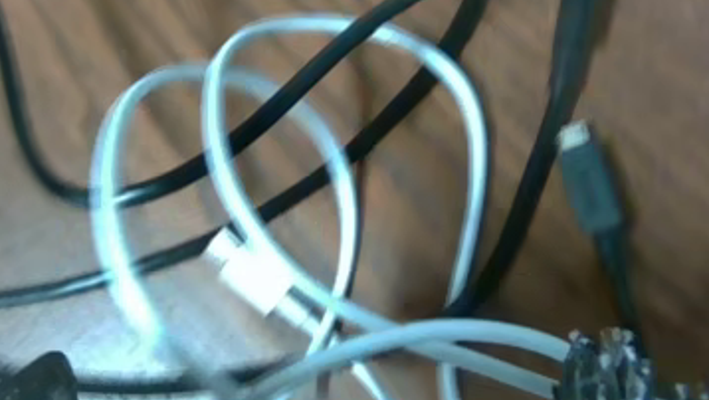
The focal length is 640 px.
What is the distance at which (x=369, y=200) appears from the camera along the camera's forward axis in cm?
16.9

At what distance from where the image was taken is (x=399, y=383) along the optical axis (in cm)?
16.1

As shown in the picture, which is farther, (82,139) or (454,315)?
(82,139)

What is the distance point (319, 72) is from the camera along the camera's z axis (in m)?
0.176

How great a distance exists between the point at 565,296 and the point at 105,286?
12.1 cm

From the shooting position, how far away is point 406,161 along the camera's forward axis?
17.0 cm

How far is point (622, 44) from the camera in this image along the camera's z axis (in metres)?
0.168

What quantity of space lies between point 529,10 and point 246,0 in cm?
7.9

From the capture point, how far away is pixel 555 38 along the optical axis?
17.0 centimetres

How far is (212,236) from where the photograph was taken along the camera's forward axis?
17.3 cm

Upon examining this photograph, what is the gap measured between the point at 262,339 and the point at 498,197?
70 mm

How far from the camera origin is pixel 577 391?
95mm

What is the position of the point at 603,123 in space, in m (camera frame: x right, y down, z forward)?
(0.062, -0.019, 0.165)

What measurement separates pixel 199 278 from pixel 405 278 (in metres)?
0.055

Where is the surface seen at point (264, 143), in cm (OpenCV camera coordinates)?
(-2.5, -1.6, 17.6)

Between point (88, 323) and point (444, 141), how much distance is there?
0.358 feet

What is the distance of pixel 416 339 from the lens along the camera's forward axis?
0.159 meters

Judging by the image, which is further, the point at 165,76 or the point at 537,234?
the point at 165,76

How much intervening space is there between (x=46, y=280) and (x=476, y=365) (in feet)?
0.393

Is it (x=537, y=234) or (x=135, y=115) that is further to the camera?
(x=135, y=115)

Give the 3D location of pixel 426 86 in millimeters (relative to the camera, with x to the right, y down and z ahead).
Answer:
(19, -30, 172)
